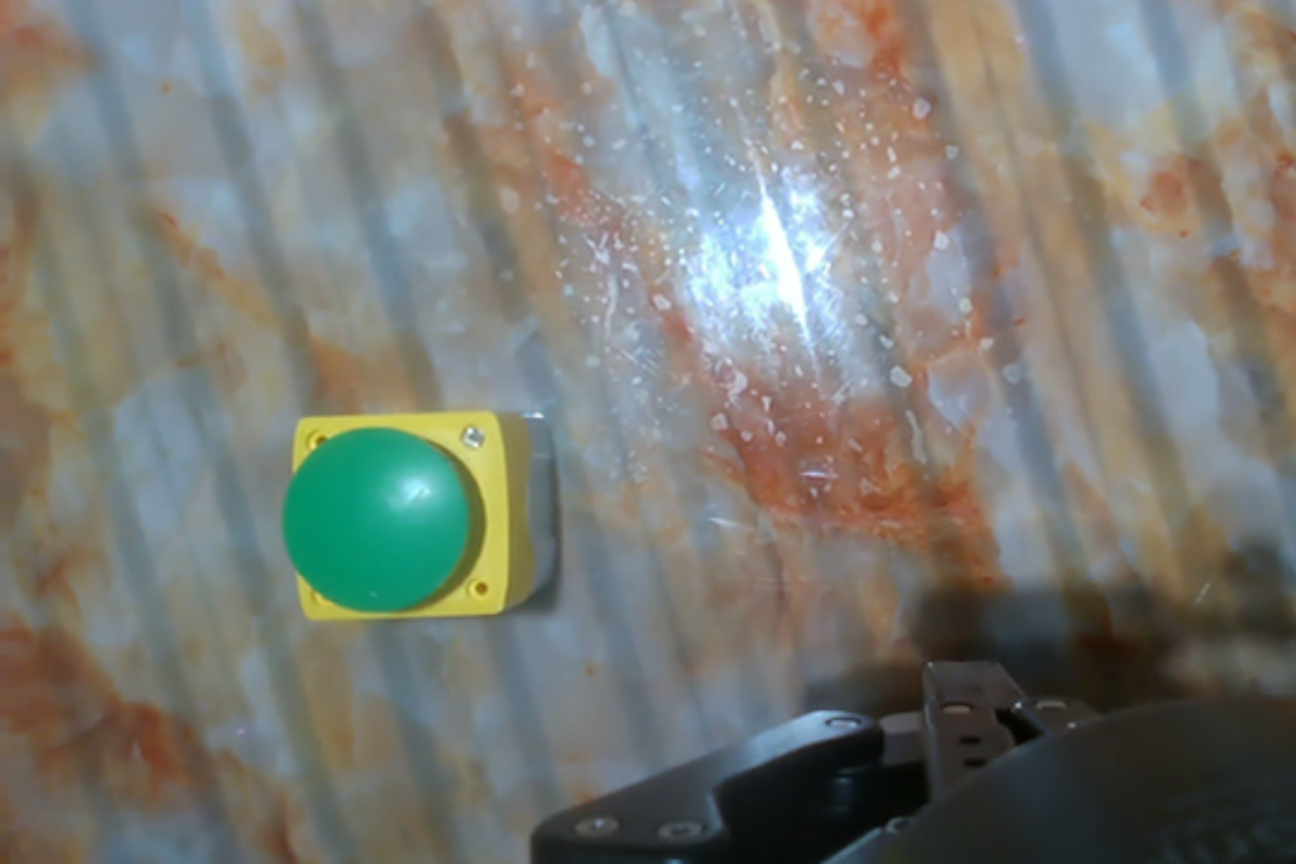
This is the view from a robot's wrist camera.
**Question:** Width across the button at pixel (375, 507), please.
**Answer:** About 5.9 cm.

